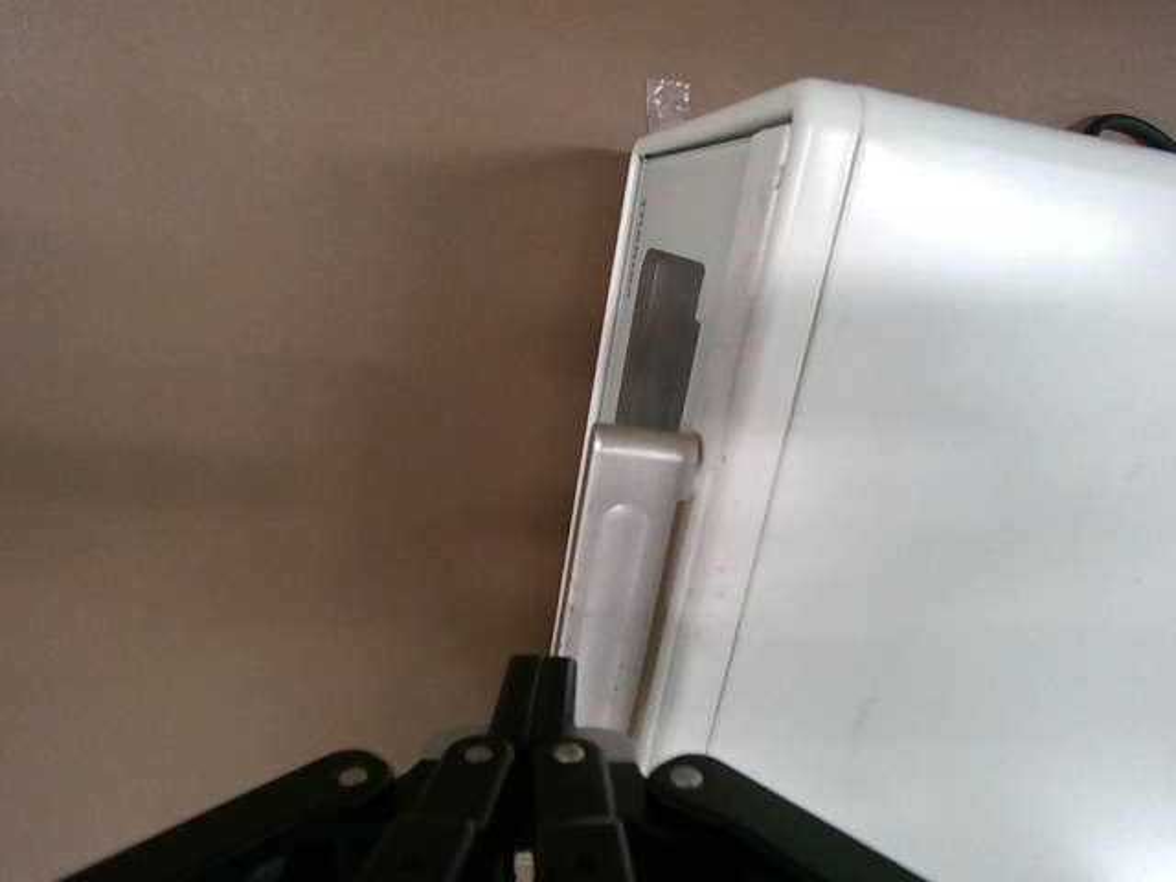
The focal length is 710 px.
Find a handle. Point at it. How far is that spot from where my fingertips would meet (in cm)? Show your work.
Where the fingertips would meet: at (552, 685), depth ≈ 15.5 cm
Handle: at (638, 469), depth ≈ 17.5 cm
Ahead = object depth − fingertip depth = 17.5 − 15.5 = 2.0 cm
Right of the fingertips ≈ 2.0 cm
Down from the fingertips ≈ -4.7 cm
Straight-line distance = √(ahead² + right² + down²) = √(2.0² + 2.0² + (-4.7)²) = 5.5 cm
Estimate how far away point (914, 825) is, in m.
0.205
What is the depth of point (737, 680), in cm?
17.7
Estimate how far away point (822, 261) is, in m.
0.146
